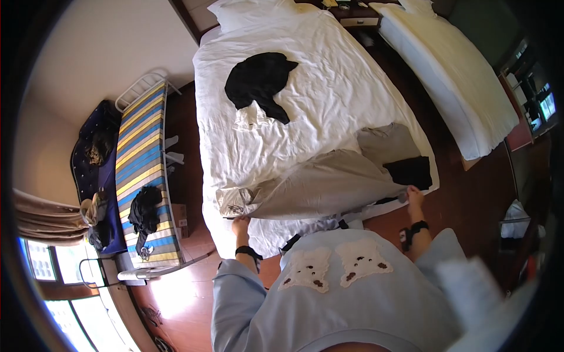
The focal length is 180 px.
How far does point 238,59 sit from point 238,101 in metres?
0.379

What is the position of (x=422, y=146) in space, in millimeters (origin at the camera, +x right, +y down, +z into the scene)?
(670, -132, 704)

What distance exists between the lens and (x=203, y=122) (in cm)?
95.3

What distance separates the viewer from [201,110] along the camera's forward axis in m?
0.983

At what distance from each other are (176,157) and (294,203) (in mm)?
1344

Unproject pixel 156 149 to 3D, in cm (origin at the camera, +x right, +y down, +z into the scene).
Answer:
(-107.1, -19.2, 117.6)

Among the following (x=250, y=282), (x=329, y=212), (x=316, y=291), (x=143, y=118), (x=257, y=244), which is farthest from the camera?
(x=143, y=118)

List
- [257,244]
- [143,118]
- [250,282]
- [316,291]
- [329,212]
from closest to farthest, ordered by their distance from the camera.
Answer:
[316,291] < [250,282] < [329,212] < [257,244] < [143,118]

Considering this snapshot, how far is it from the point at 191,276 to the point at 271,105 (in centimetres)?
190.1

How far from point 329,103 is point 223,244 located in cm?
90.5

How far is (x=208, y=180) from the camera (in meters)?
0.871

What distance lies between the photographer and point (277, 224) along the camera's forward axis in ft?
2.499

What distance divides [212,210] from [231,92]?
2.172 ft

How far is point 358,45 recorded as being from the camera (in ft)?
3.155

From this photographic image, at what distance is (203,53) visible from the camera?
3.559ft

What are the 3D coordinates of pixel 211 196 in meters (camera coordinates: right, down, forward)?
(-0.382, 0.116, 0.840)

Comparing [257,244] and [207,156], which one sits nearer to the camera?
[257,244]

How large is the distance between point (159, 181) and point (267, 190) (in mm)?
952

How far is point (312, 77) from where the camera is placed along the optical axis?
94.4 cm

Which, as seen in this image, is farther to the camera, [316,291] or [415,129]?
[415,129]

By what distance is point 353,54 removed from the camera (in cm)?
94.1

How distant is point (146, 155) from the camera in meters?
1.167

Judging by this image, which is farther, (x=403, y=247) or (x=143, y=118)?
(x=143, y=118)
